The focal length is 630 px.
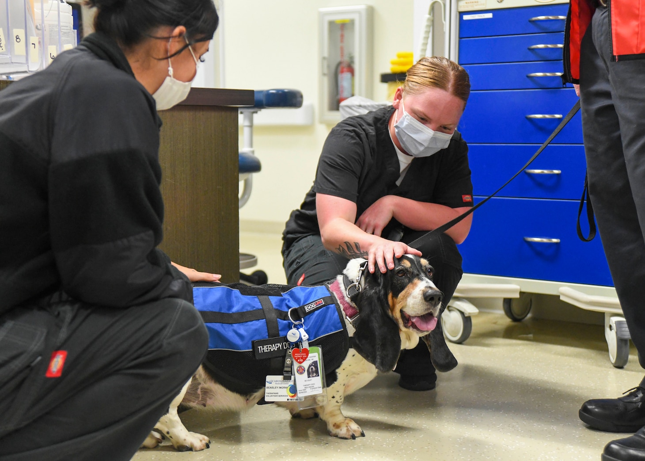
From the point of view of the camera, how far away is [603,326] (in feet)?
10.1

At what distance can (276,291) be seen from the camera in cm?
185

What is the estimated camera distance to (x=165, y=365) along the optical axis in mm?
1065

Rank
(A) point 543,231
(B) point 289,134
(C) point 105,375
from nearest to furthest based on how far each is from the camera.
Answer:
(C) point 105,375
(A) point 543,231
(B) point 289,134

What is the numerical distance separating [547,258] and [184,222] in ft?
5.14

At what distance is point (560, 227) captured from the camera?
2703mm

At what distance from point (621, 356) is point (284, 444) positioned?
142 centimetres

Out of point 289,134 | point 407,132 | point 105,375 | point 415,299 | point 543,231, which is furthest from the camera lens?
point 289,134

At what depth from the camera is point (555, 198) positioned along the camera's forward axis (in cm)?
271

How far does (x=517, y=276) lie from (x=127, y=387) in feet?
7.07

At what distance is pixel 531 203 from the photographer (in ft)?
9.03

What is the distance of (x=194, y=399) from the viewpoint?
5.76 feet

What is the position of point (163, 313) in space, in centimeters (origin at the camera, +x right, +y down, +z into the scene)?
(-27, 14, 108)

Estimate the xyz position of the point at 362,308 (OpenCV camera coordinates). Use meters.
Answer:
(0.11, 0.21, 1.74)

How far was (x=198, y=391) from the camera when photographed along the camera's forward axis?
1.74 metres

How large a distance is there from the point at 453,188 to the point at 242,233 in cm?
354

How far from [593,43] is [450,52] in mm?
1094

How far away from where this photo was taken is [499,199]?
281cm

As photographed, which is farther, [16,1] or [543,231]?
[543,231]

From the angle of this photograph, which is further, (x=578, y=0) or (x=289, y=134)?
(x=289, y=134)

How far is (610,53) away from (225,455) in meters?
1.44

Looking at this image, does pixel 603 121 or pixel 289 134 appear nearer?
pixel 603 121

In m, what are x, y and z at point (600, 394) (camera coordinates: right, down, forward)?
(0.95, 0.56, 2.15)
